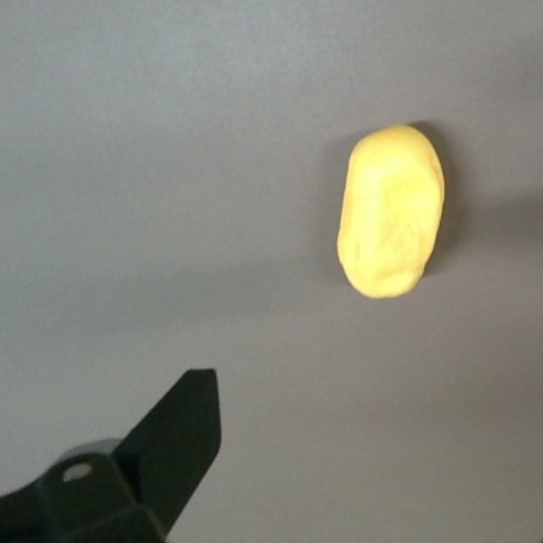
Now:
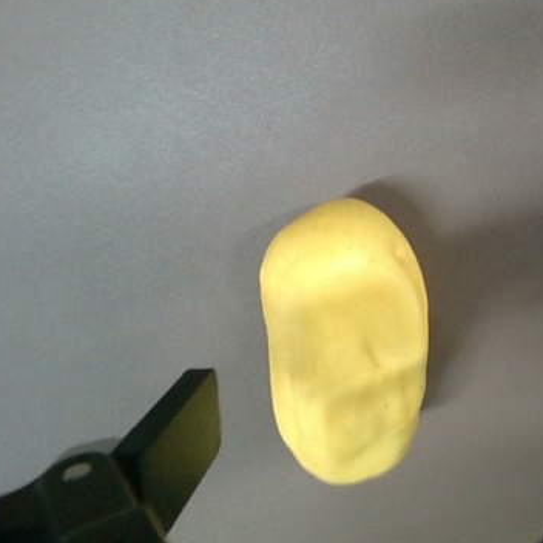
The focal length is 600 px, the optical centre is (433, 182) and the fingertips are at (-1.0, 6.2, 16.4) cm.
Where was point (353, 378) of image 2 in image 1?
[393, 230]
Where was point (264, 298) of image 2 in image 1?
[350, 173]
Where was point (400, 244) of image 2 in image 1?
[436, 160]
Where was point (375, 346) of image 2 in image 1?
[410, 214]
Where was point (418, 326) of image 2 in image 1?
[437, 208]
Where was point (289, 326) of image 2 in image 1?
[361, 191]
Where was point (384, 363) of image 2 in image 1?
[414, 225]
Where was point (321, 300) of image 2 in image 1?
[385, 183]
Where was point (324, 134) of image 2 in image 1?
[397, 84]
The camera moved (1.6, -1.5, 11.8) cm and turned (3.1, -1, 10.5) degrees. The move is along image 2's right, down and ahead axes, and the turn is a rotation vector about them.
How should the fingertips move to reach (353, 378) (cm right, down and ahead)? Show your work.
In image 1: (393, 230)
Lens distortion: small
Without the rotation = (393, 230) rotated by (-3.1, 1, -10.5) degrees = (416, 268)
Parallax in y = 268 - 378 = -110 px
Pixels from centre = 268 - 182 = 86 px
Depth = (focal length · move down - pixels from centre · move ahead) / parallax = (600 · (-1.5) - 86 · 11.8) / (-110) = (-900 - 1014.8) / (-110) = -1914.8 / (-110) = 17.4 cm
Right of the camera = (x - centre x) · depth / focal length = (353 - 433) · 17.4 / 600 = -2.3 cm
Down from the camera = (y - centre y) · depth / focal length = (378 - 182) · 17.4 / 600 = 5.7 cm
From the fingertips = (right, down, depth) - fingertips = (-2.3, 5.7, 17.4) - (-1.0, 6.2, 16.4) = (-1.3, -0.5, 1.0) cm
Between the fingers? maybe
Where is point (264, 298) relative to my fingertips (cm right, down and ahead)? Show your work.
In image 1: (350, 173)
Lens distortion: small
Without the rotation = (350, 173) rotated by (-3.1, 1, -10.5) degrees = (363, 220)
Parallax in x = 363 - 264 = 99 px
Pixels from centre = 363 - 433 = -70 px
Depth = (focal length · move right - pixels from centre · move ahead) / parallax = (600 · 1.6 - (-70) · 11.8) / 99 = (960 - (-826)) / 99 = 1786 / 99 = 18.0 cm
Right of the camera = (x - centre x) · depth / focal length = (264 - 433) · 18.0 / 600 = -5.1 cm
Down from the camera = (y - centre y) · depth / focal length = (298 - 182) · 18.0 / 600 = 3.5 cm
From the fingertips = (right, down, depth) - fingertips = (-5.1, 3.5, 18.0) - (-1.0, 6.2, 16.4) = (-4.1, -2.7, 1.6) cm
Between the fingers? no
